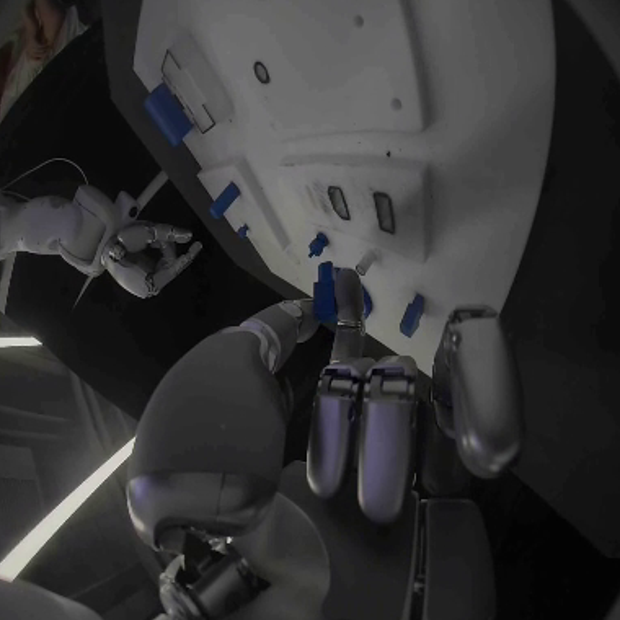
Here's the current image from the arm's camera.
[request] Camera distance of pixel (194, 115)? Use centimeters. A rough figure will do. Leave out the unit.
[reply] 16
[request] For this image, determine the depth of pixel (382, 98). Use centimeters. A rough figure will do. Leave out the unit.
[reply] 8
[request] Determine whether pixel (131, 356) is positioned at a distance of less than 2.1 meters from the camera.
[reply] Yes
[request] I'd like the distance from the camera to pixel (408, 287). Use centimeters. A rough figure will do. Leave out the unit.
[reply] 17
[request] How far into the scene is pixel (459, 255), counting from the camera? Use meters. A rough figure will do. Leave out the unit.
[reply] 0.11
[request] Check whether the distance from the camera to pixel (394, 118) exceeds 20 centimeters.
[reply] No
